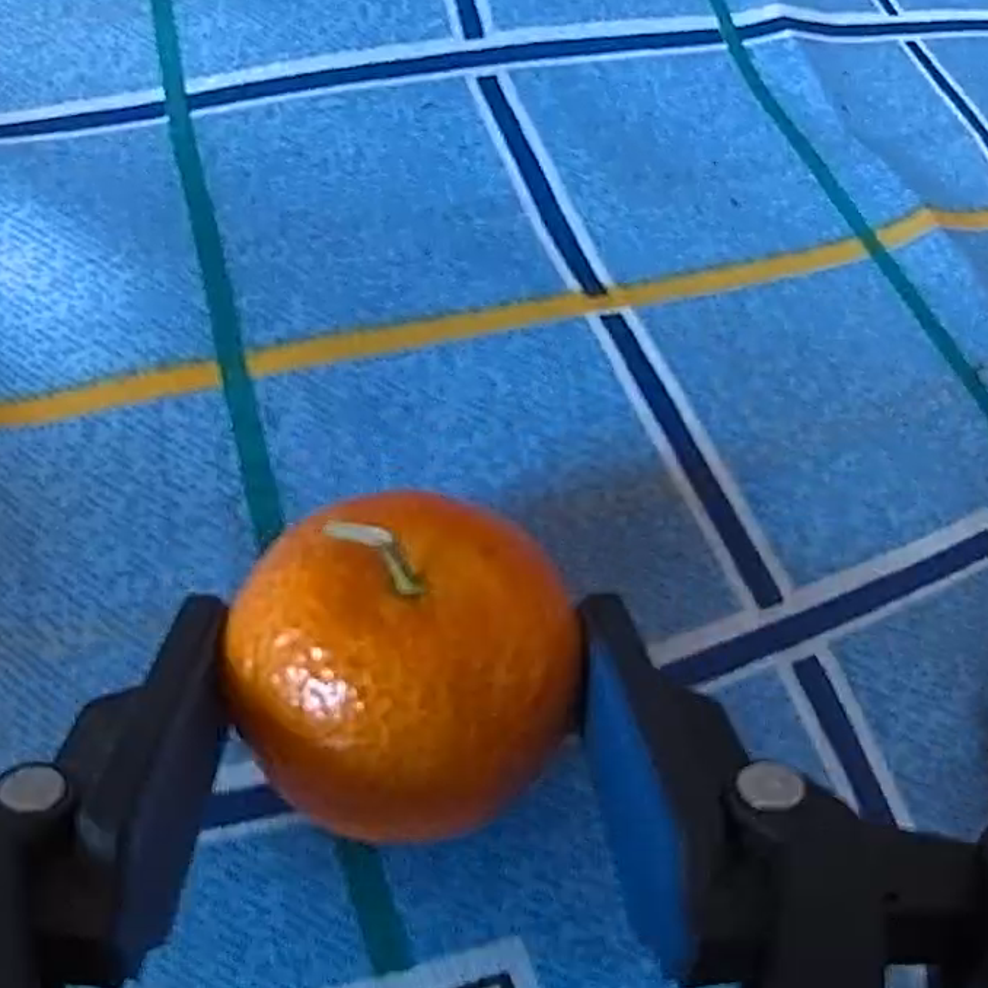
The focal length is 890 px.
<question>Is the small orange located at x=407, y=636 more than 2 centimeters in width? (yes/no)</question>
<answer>Yes</answer>
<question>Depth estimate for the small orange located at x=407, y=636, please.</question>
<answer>Approximately 94 millimeters</answer>
